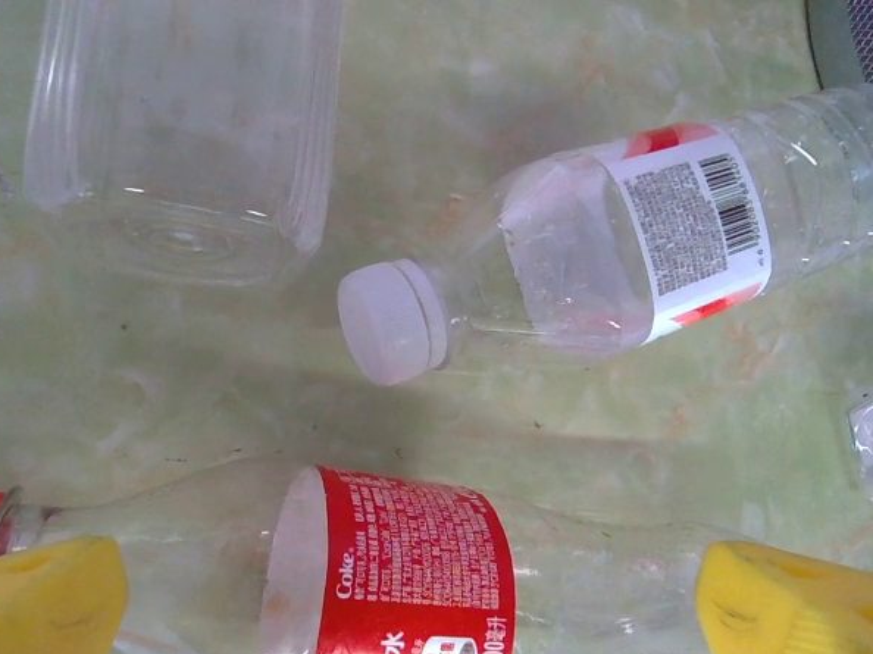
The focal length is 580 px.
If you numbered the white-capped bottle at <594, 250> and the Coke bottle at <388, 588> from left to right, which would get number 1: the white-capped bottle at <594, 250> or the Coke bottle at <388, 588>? the Coke bottle
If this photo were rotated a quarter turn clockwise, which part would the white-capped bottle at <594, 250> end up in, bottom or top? bottom
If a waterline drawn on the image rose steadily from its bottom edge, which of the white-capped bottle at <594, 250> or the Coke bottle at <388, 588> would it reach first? the Coke bottle
